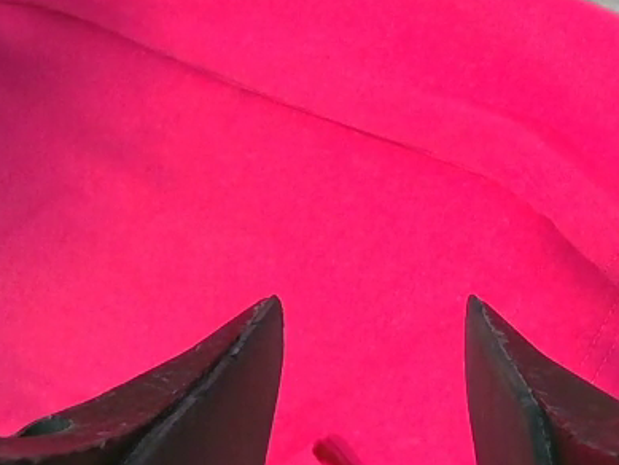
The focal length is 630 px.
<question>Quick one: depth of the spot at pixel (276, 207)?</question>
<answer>~270 mm</answer>
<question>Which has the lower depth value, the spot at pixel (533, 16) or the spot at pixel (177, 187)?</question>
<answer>the spot at pixel (533, 16)</answer>
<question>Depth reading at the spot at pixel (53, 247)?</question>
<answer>~311 mm</answer>
